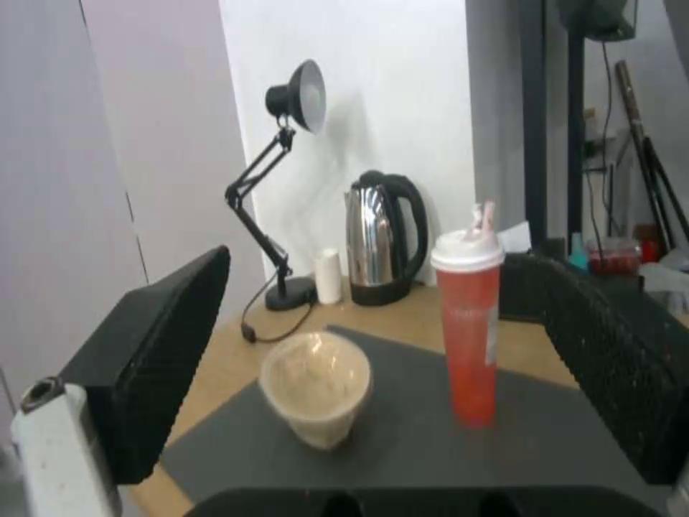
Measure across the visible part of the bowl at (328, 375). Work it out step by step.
Actual size ≈ 14.9 cm
Edge pixels: (282, 418), (359, 347)
Size in pixels = sqrt((359 - 282)^2 + (418 - 347)^2) = 105 px
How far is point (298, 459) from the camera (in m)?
0.471
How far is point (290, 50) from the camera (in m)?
1.007
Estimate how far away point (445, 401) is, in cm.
51.4
